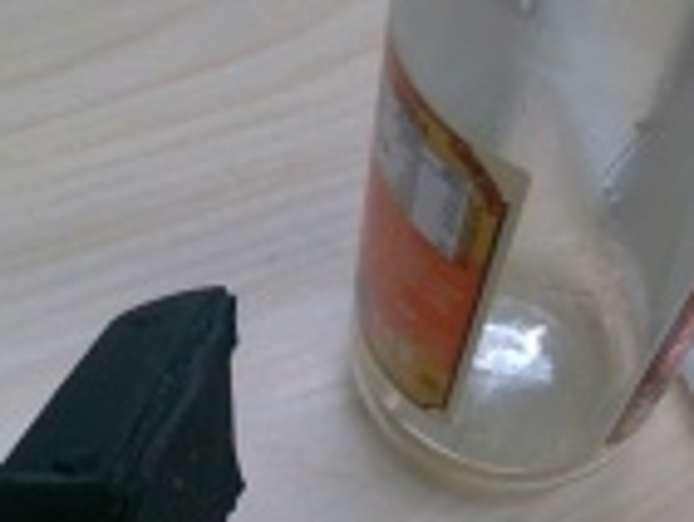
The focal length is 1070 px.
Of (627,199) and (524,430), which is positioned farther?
(524,430)

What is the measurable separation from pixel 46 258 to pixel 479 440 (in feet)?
0.342

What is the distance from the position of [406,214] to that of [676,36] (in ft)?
0.155

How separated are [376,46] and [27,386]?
0.123 meters

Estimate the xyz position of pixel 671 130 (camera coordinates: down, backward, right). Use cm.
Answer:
(-1.5, -12.2, 3.8)

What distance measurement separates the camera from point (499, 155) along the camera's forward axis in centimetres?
13.1

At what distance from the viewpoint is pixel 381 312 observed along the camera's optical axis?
6.80 inches

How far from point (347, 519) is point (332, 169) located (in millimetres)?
86

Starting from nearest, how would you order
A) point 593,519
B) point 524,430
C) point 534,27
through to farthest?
point 534,27 < point 524,430 < point 593,519

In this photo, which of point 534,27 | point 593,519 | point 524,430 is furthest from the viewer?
point 593,519

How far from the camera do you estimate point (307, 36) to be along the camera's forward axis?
0.275 m

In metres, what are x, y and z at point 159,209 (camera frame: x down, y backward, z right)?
(-0.011, -0.241, -0.041)

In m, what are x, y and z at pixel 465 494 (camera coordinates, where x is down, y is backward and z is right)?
(0.046, -0.205, 0.023)

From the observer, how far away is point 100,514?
0.072 meters

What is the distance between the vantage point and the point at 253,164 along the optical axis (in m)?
0.250

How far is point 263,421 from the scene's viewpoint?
212 mm

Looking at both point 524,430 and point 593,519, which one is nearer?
point 524,430

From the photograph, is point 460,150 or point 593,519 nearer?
point 460,150

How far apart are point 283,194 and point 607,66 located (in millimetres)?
134

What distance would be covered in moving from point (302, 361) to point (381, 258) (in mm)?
62

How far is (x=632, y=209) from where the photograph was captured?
13.3 centimetres

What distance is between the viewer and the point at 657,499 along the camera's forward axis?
20.6 cm

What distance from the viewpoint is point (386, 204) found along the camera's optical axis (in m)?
0.155
